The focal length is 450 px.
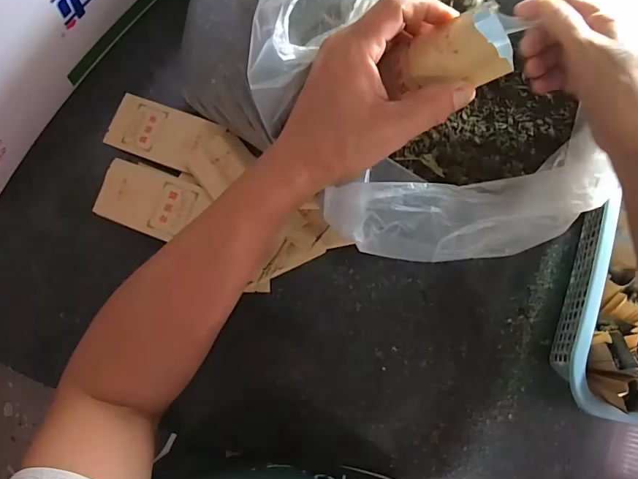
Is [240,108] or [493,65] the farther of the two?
[240,108]

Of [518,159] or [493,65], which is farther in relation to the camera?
[518,159]

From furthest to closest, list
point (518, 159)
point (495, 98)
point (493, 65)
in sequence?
point (495, 98), point (518, 159), point (493, 65)

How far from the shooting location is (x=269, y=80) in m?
0.273

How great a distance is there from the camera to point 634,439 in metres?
0.401

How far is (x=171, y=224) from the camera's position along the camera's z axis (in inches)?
13.79

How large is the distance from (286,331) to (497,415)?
22.1 centimetres

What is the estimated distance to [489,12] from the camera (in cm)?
22.0

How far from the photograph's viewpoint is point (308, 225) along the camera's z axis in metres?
0.354

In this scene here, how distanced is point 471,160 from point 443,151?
0.077ft

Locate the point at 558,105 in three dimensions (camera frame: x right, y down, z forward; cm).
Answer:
(19.1, -10.6, 31.1)

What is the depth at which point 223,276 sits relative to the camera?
11.03 inches

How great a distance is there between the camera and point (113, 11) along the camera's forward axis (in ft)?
1.118

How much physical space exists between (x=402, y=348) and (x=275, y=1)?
30.0cm

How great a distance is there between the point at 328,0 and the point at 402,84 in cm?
7.8

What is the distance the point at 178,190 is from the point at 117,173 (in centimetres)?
6.0

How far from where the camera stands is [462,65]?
0.755 ft

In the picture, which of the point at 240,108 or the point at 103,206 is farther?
the point at 103,206

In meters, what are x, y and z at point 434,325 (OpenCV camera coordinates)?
(0.103, 0.079, 0.394)

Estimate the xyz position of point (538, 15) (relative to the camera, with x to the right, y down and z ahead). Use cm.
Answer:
(14.9, -15.5, 25.6)

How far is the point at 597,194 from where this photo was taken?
0.278 meters

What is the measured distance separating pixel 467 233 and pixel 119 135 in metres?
0.308

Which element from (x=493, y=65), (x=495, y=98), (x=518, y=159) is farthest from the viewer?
(x=495, y=98)
